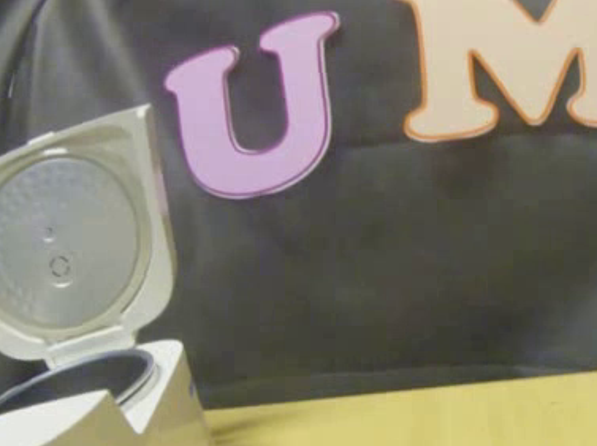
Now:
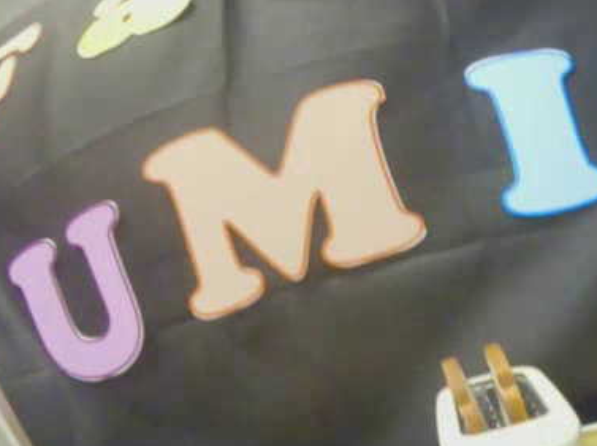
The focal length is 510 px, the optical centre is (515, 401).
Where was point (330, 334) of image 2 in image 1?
[549, 192]
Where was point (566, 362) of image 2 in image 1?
out of view
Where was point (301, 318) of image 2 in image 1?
[524, 168]
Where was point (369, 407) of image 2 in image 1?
[574, 280]
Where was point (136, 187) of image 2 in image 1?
[372, 2]
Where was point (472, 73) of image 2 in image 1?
out of view
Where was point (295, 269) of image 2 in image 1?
[536, 114]
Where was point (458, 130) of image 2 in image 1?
out of view
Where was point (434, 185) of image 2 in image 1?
out of view
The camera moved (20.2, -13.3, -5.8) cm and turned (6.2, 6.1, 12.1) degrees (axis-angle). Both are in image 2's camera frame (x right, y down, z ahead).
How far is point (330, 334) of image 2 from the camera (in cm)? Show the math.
Match in image 1: (549, 192)
Lens distortion: too large to triangulate
Depth ≈ 72.2 cm
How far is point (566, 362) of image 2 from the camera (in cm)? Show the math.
Match in image 1: out of view, so can't triangulate
Depth ≈ 78.4 cm
